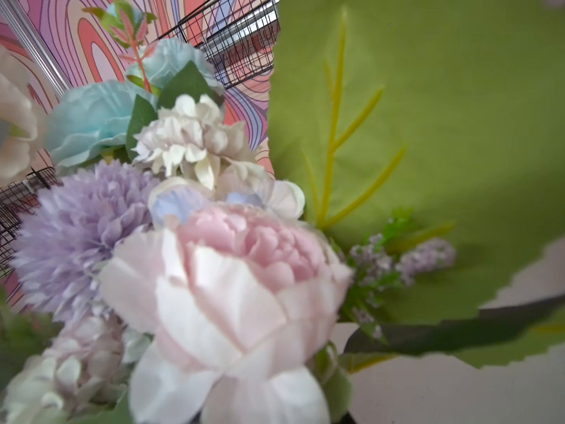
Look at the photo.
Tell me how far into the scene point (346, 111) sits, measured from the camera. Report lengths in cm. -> 7.2 cm
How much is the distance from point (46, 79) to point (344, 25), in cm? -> 89.3 cm
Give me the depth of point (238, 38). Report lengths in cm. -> 44.6 cm
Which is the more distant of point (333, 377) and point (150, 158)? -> Point (150, 158)
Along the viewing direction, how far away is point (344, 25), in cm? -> 6.3 cm
